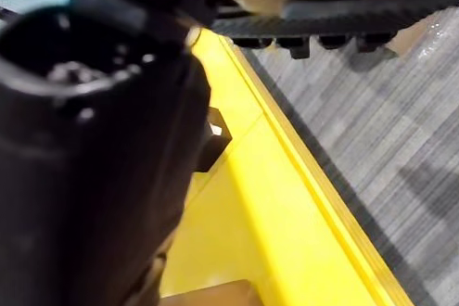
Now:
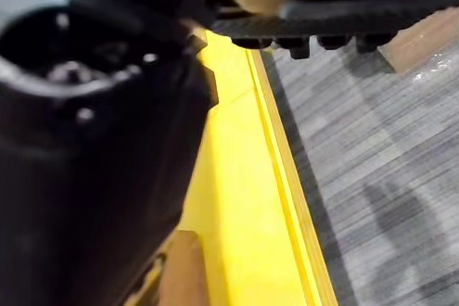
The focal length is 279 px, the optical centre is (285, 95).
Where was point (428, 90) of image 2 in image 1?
[437, 63]
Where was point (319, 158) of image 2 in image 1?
[348, 164]
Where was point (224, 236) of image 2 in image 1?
[278, 273]
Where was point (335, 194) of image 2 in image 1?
[376, 196]
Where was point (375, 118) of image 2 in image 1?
[392, 107]
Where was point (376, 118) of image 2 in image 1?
[393, 107]
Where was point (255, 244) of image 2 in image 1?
[311, 272]
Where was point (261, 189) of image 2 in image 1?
[301, 212]
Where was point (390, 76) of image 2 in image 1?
[394, 61]
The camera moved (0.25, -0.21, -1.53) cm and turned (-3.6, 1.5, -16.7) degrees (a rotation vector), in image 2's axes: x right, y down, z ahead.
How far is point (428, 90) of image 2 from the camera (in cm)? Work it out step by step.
Match in image 1: (437, 63)
Lens distortion: small
Corrected for the turn = (437, 63) rotated by (3.6, -1.5, 16.7) degrees = (434, 90)
Parallax in x = 434 - 428 = 6 px, too small to triangulate
Depth ≈ 62.6 cm
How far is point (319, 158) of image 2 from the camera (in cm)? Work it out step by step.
Match in image 1: (348, 164)
Lens distortion: small
Corrected for the turn = (348, 164) rotated by (3.6, -1.5, 16.7) degrees = (320, 159)
Parallax in x = 320 - 319 = 1 px, too small to triangulate
Depth ≈ 70.1 cm
